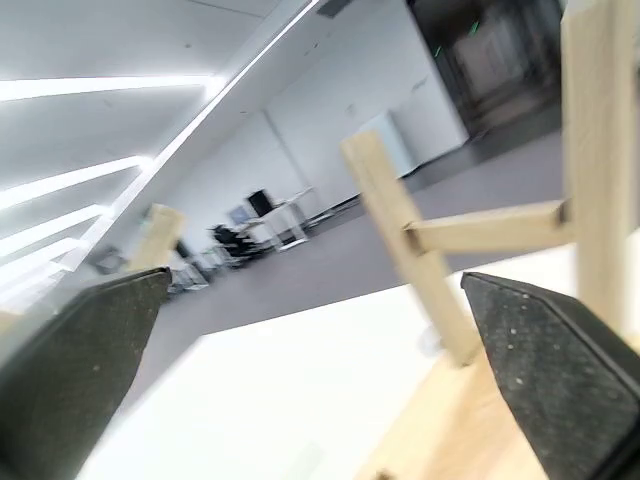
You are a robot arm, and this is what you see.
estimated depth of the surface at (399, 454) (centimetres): 21.4
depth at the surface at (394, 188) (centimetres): 25.1
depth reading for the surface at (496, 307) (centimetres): 7.8
